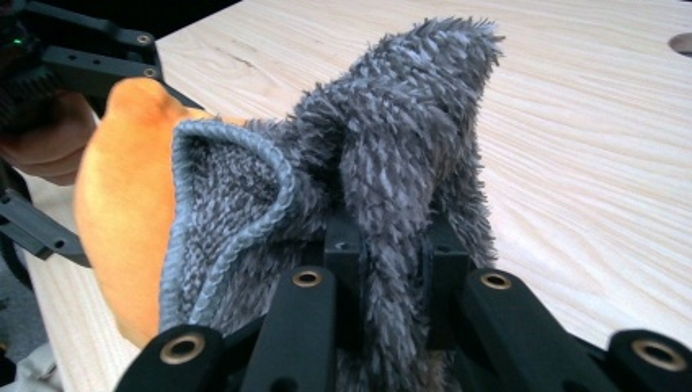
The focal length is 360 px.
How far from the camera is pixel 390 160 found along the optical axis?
8.0 cm

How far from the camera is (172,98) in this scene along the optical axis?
13.8 cm

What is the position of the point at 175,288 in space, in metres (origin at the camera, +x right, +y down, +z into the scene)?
(-0.044, 0.024, 0.092)

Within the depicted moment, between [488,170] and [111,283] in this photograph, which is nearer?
[111,283]

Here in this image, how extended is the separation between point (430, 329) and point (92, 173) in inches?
4.82

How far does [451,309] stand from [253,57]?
1.371 ft

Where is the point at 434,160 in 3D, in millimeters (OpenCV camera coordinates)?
(21, -8, 83)

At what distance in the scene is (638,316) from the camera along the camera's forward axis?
0.567 feet

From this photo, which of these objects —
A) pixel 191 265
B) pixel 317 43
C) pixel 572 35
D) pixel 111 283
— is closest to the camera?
pixel 191 265

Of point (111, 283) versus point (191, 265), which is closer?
point (191, 265)

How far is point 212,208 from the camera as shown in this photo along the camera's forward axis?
0.094 m

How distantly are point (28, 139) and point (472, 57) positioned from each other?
217mm

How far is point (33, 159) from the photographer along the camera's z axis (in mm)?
186

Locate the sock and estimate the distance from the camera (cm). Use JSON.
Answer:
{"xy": [392, 164], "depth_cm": 8.0}

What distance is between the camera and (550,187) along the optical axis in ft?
0.759

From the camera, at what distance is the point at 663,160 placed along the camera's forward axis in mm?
232

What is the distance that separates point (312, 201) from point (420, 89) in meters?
0.037

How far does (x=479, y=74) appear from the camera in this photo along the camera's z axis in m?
0.085
